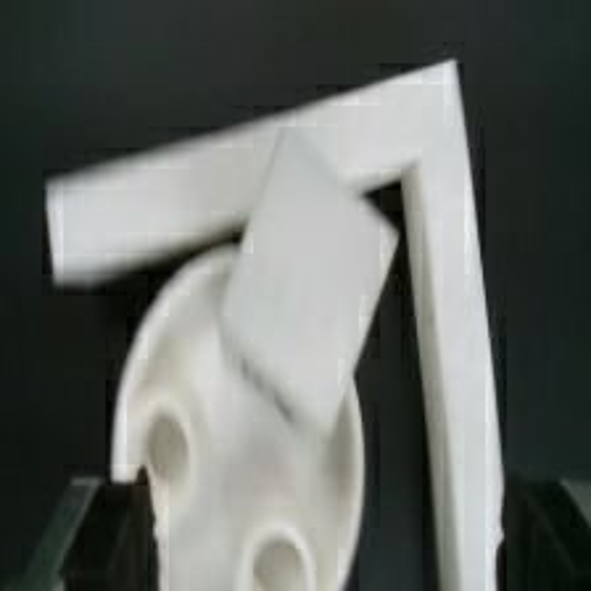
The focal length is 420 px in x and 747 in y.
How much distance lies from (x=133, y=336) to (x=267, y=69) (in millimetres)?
97

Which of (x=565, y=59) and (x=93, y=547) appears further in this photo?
(x=565, y=59)

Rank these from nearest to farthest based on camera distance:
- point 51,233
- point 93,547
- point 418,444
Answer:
point 93,547, point 51,233, point 418,444

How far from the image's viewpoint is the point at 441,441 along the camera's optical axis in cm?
17.9

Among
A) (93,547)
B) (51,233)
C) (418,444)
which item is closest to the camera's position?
(93,547)

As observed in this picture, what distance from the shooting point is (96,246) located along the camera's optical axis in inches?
6.66

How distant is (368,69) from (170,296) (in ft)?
0.361

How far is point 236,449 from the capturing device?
0.189 metres

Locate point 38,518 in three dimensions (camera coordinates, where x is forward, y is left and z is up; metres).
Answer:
(0.198, 0.124, -0.061)

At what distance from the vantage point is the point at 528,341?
20.0 cm

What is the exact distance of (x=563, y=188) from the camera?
201 millimetres

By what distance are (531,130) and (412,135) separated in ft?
0.236

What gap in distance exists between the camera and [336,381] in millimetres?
107

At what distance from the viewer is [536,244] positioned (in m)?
0.201

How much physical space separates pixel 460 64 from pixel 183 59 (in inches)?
5.26

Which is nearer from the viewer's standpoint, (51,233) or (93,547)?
(93,547)

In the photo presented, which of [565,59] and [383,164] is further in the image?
[565,59]

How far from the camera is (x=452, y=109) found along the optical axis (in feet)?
0.563

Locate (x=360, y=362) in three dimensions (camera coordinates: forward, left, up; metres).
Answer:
(0.200, -0.029, -0.019)

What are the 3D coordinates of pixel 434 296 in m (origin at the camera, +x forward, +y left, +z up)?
(0.171, -0.055, -0.001)

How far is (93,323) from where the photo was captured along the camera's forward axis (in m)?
0.199

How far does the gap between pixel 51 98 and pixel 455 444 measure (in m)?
0.205
